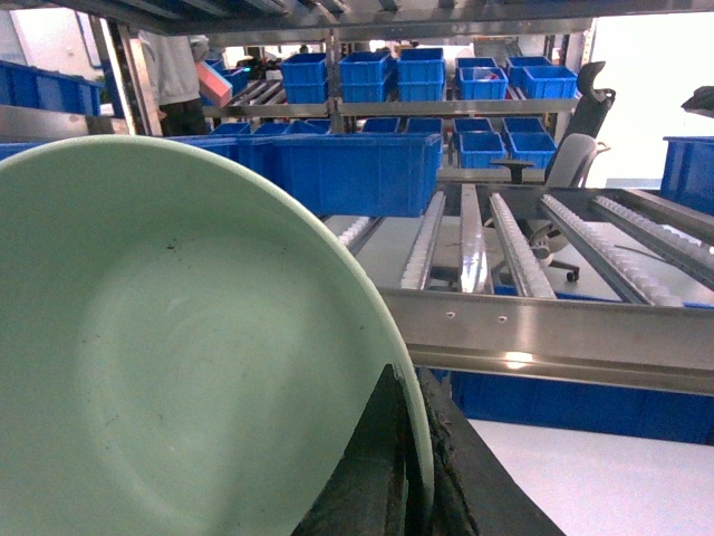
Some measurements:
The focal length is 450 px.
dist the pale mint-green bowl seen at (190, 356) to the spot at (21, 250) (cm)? 4.9 centimeters
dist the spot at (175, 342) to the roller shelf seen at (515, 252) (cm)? 72.9 centimeters
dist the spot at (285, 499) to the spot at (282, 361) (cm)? 3.7 centimeters
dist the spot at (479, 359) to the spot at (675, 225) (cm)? 73.0 centimeters
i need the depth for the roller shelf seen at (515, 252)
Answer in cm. 78.2 centimeters
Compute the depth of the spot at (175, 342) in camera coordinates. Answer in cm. 12.9 centimeters
